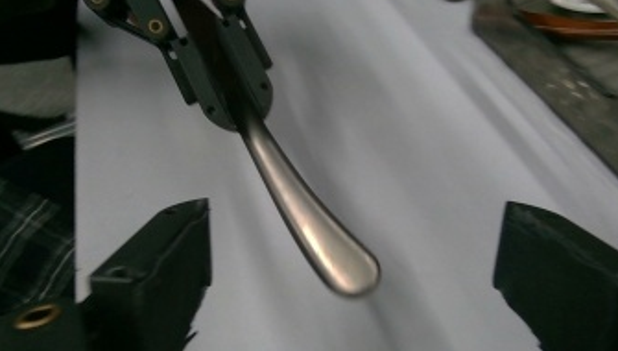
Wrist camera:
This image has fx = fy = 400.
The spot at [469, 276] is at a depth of 16.7 centimeters.
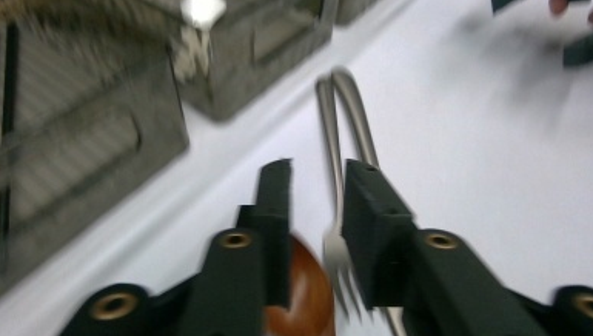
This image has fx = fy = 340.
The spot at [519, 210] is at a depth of 22.0 centimeters.
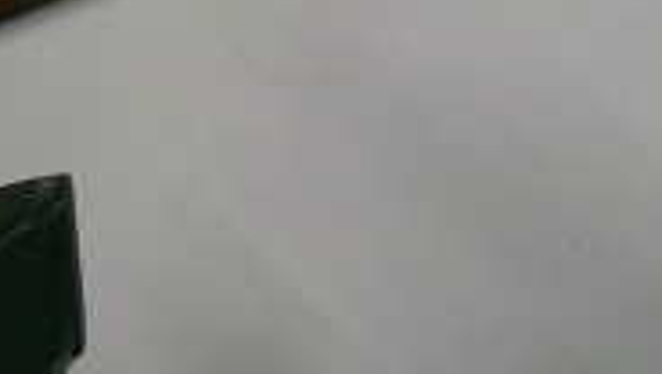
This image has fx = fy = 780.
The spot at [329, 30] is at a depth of 18.2 centimeters.
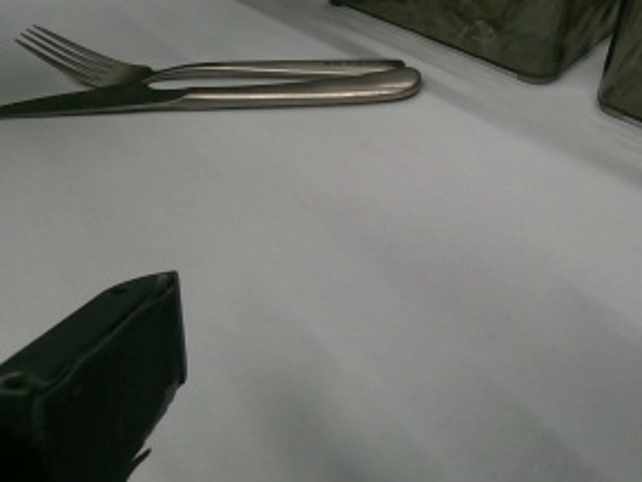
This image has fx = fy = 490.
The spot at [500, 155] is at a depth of 17.6 centimeters.
